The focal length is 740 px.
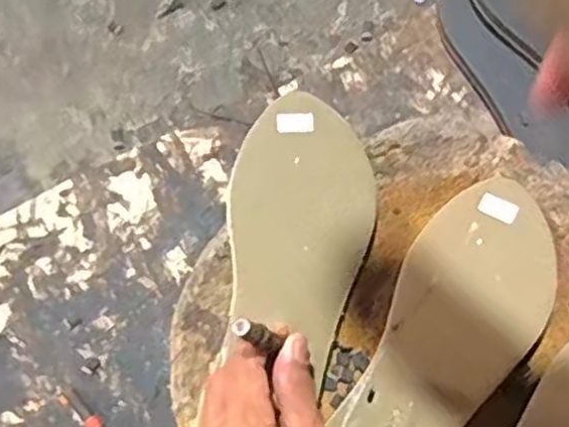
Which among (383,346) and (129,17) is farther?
(129,17)

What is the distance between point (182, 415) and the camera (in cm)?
47.4

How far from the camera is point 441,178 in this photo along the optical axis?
0.51 meters

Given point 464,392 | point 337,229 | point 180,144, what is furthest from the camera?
point 180,144

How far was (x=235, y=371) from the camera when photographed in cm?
40.2

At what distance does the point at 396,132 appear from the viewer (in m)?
0.52

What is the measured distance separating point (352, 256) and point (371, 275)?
0.059ft

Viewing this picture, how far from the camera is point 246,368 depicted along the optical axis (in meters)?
0.40

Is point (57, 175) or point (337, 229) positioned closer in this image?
point (337, 229)

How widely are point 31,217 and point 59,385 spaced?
0.14 meters

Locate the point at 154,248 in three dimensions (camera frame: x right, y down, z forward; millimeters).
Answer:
(-102, 28, 591)

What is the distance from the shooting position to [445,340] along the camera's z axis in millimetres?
460

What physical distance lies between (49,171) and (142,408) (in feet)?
0.69

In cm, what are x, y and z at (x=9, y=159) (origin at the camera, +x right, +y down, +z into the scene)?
(-22.6, -4.4, 63.1)

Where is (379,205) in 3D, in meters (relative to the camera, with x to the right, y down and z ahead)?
(0.065, -0.005, 0.501)

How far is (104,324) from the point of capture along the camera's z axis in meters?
0.57

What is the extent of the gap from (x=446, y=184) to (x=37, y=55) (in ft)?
1.23

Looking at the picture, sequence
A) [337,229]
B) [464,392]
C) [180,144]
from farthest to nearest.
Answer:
[180,144] → [337,229] → [464,392]

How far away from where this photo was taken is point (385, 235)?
49.9 centimetres

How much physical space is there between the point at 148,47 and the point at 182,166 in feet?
0.39

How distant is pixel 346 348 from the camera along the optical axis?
1.596 feet

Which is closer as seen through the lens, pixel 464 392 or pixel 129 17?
pixel 464 392

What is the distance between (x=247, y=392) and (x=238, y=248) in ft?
0.38
